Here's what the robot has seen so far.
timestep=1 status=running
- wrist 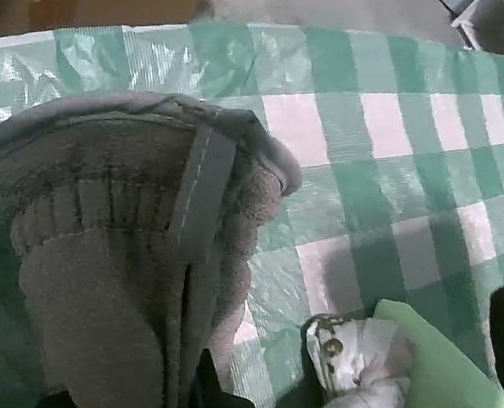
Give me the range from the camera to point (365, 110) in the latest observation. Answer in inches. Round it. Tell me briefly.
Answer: Roughly 9 inches.
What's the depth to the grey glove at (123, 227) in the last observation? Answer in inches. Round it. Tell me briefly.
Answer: 4 inches.
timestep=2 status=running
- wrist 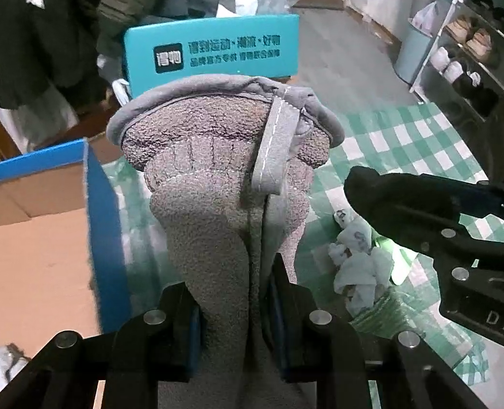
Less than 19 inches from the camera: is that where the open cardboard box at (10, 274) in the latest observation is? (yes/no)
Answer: yes
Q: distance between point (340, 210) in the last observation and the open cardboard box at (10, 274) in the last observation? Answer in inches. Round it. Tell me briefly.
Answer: Close to 16 inches.
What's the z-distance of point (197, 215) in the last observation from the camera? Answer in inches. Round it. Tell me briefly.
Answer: Depth: 3 inches.
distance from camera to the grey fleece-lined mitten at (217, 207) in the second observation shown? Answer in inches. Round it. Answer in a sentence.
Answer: The grey fleece-lined mitten at (217, 207) in the second observation shown sits about 4 inches away.
